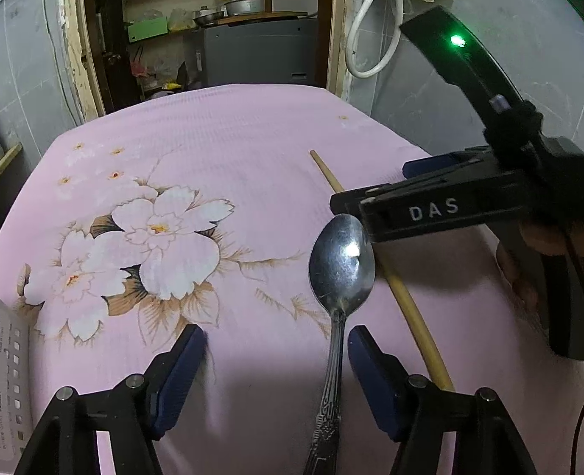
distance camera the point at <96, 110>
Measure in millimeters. 470
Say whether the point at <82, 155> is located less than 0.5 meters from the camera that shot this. yes
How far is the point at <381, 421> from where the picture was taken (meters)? 0.064
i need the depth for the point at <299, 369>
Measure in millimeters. 108
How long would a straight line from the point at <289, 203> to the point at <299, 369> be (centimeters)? 11.2
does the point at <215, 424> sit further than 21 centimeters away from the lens no
